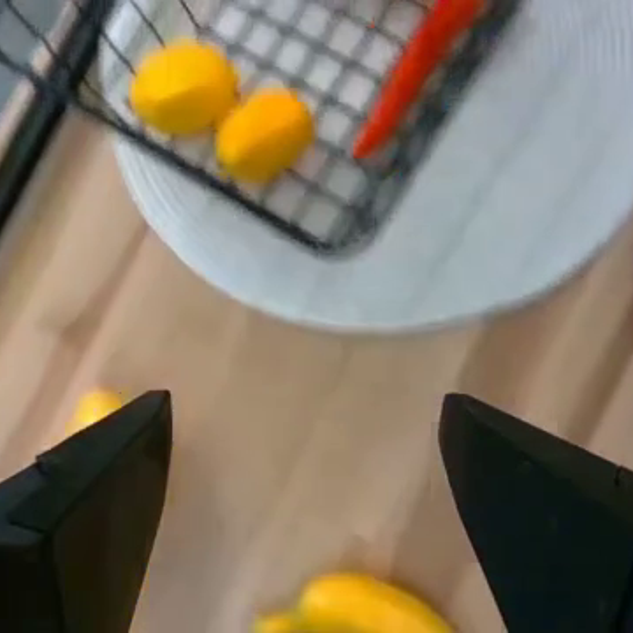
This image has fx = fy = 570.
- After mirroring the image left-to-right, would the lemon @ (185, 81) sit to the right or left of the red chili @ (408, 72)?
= right
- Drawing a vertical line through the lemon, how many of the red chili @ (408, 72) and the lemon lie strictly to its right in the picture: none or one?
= one
